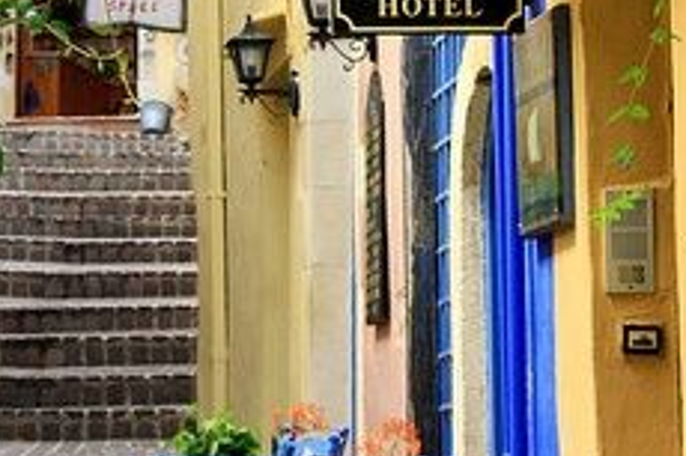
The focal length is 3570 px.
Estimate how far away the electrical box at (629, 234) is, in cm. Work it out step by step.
Edges: (629, 187), (629, 296)
Physical size ≈ 30.1 cm
Size in the image = 296 - 187 = 109 px
Distance = focal length * physical size / size in the image = 3570 * 30.1 / 109 = 985.8 cm
